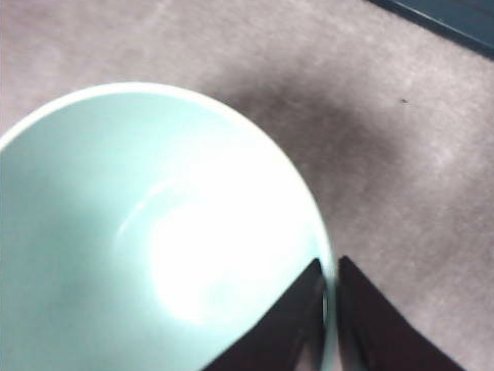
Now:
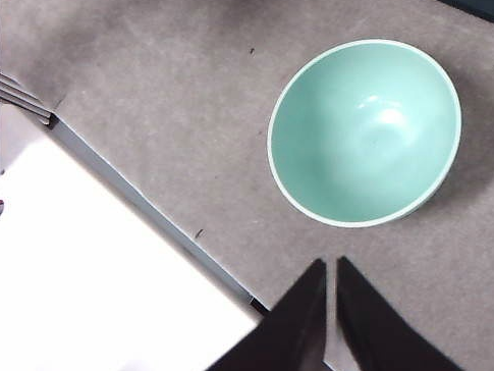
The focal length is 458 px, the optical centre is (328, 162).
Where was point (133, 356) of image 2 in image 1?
out of view
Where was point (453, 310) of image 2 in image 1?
out of view
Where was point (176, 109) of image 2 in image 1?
out of view
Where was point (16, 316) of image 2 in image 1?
out of view
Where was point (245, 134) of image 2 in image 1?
out of view
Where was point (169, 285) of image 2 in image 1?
out of view
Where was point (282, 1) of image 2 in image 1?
out of view
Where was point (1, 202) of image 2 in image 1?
out of view
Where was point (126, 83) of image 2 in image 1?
out of view
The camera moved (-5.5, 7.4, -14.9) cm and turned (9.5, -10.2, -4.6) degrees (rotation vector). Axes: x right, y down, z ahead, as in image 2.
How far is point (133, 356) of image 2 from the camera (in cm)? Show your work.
Same point in image 1: out of view, so can't triangulate
Depth by eye ≈ 34.3 cm
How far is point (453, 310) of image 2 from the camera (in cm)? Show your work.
Same point in image 1: out of view, so can't triangulate
Depth by eye ≈ 27.9 cm
